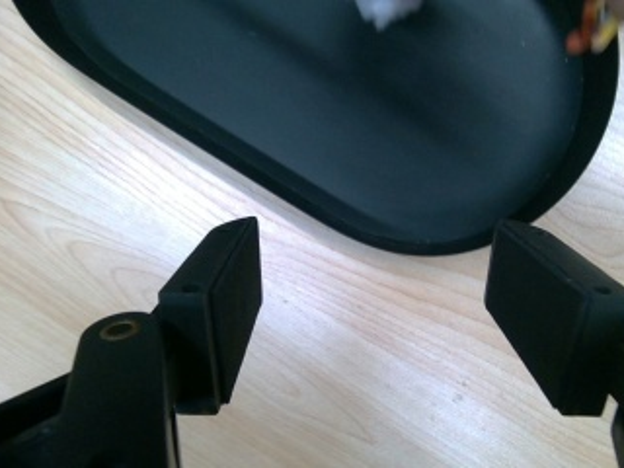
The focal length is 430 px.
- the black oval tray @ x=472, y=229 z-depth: 8.1 inches.
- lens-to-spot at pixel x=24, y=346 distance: 10.3 inches.
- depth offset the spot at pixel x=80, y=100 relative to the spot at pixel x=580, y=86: 1.9 inches.
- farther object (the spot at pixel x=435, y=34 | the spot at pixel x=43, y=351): The spot at pixel x=43, y=351.
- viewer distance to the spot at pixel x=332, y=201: 8.6 inches.
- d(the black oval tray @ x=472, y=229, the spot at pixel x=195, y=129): 5.9 inches.
